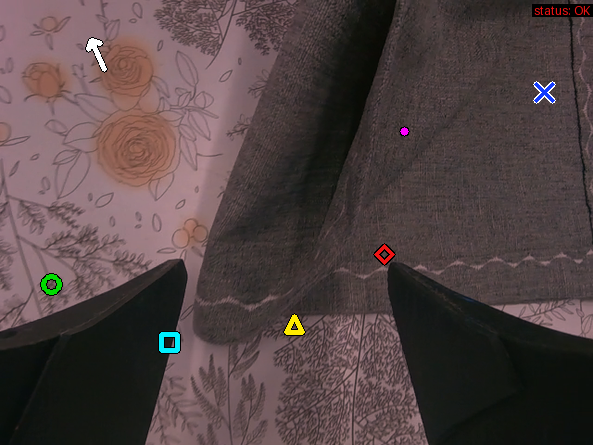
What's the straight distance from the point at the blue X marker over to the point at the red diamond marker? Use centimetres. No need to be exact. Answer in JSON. {"estimate_cm": 14}
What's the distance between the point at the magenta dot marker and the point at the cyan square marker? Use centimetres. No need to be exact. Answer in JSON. {"estimate_cm": 16}
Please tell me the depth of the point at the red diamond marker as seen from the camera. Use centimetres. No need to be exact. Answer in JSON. {"estimate_cm": 19}
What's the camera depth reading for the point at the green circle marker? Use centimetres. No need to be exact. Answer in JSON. {"estimate_cm": 17}
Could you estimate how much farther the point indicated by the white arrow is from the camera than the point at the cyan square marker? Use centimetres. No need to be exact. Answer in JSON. {"estimate_cm": 5}
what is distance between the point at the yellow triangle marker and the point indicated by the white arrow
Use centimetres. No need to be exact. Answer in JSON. {"estimate_cm": 18}
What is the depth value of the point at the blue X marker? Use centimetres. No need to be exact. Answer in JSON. {"estimate_cm": 21}
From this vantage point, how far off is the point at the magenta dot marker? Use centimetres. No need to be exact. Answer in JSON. {"estimate_cm": 20}
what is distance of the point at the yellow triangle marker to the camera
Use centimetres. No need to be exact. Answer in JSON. {"estimate_cm": 19}
